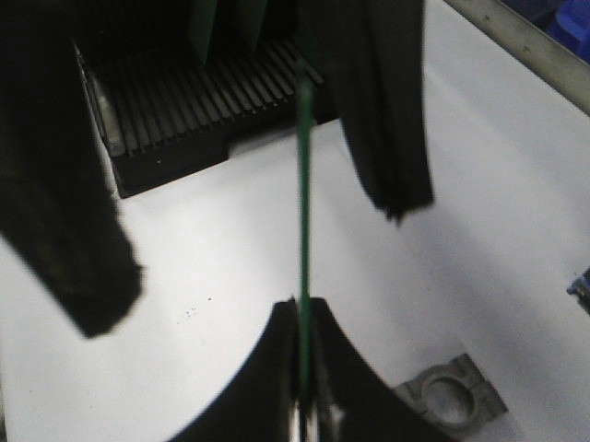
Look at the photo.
Operator: The spot at pixel <521, 116> — depth, in centimetres? Format: JSON
Robot: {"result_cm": 39.3}
Operator: Which of the spot at pixel <328, 60> and the spot at pixel <535, 38> is the camera farther from? Format: JSON
Robot: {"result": "spot at pixel <535, 38>"}
Operator: What's farther from the viewpoint: the spot at pixel <486, 140> or the spot at pixel <36, 398>? Format: JSON
Robot: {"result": "spot at pixel <486, 140>"}
Operator: Please tell me the depth of the spot at pixel <178, 166> as seen from the camera. In centimetres, please. Format: JSON
Robot: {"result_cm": 37.3}
Operator: how far is it the spot at pixel <535, 38> to the spot at pixel <139, 212>
In centimetres, please. Format: JSON
Robot: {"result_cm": 37.4}
